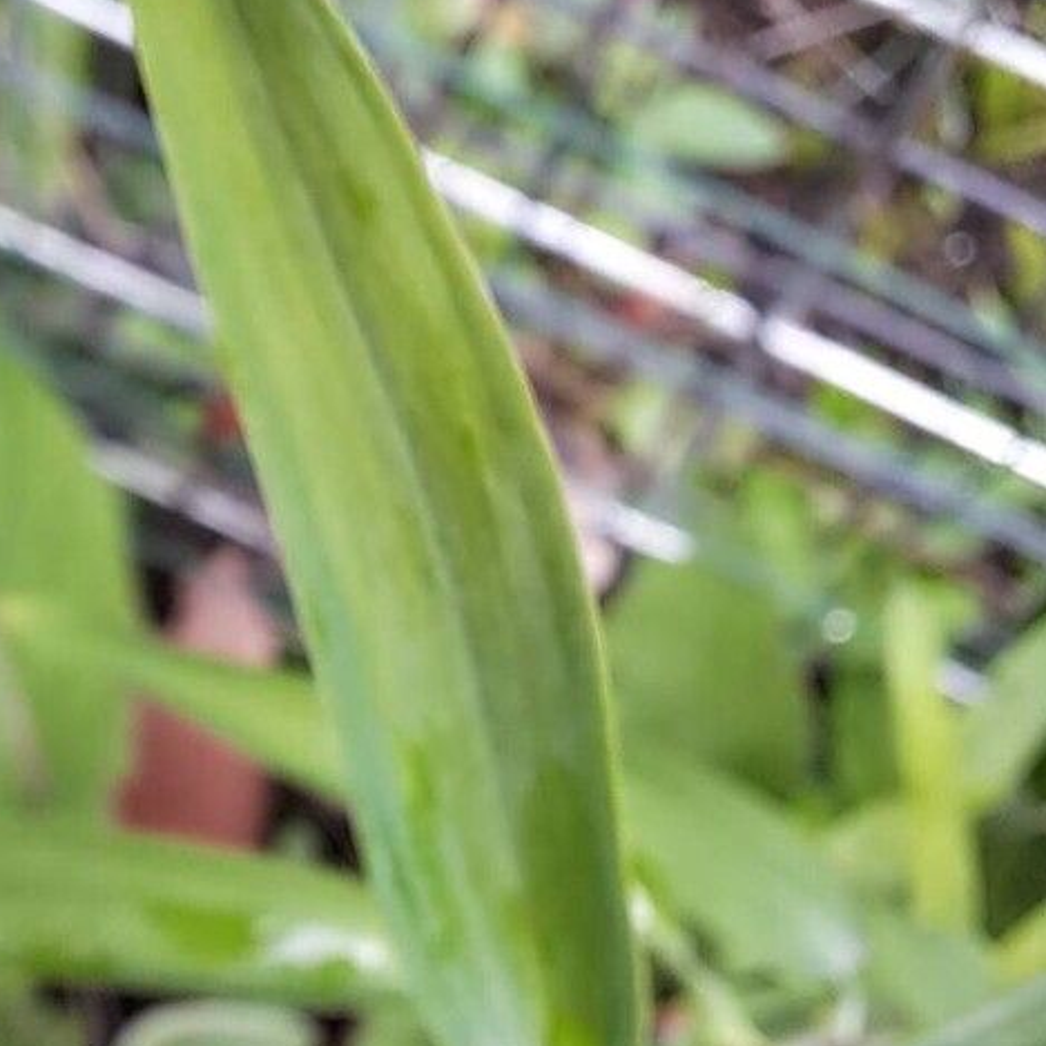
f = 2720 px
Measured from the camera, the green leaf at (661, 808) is 32.5 centimeters away.
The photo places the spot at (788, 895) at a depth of 32.4 centimeters.
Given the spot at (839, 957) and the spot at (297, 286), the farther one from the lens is the spot at (839, 957).
